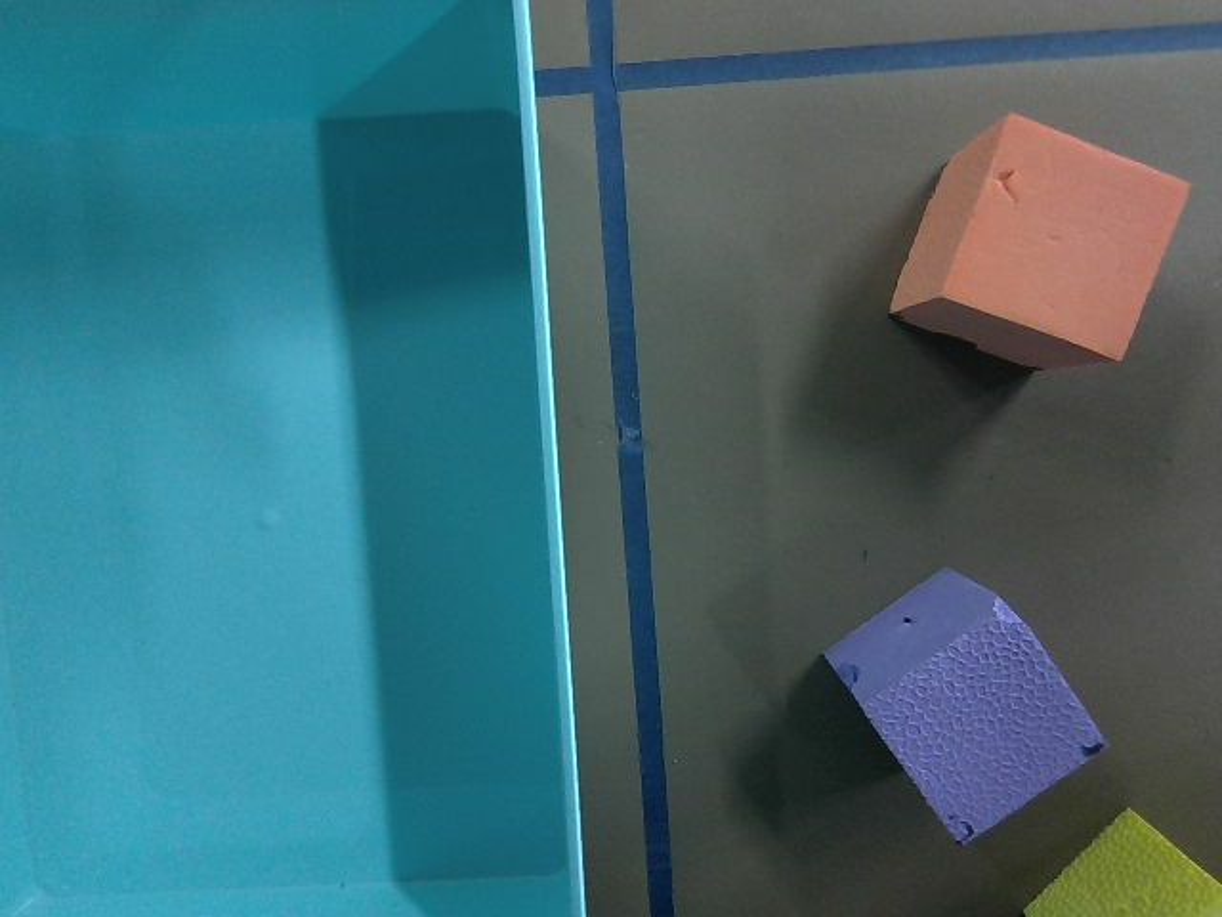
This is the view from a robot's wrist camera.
What's the depth of the orange block in this frame? 0.281 m
What does the orange block measure across? 0.080 m
